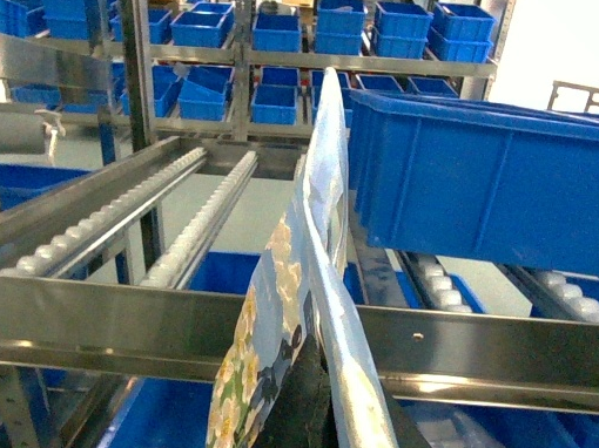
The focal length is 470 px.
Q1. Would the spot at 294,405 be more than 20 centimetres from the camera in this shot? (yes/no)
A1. No

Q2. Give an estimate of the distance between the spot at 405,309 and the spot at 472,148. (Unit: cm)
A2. 21.0

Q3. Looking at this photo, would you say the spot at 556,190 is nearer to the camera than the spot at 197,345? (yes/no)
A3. No

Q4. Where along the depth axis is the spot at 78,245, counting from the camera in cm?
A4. 61.8

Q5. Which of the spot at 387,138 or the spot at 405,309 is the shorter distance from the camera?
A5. spot at 405,309

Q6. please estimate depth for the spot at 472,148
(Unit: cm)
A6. 53.3

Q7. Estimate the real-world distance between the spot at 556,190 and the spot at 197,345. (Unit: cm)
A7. 43.6

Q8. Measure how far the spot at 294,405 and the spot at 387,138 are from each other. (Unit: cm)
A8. 49.3

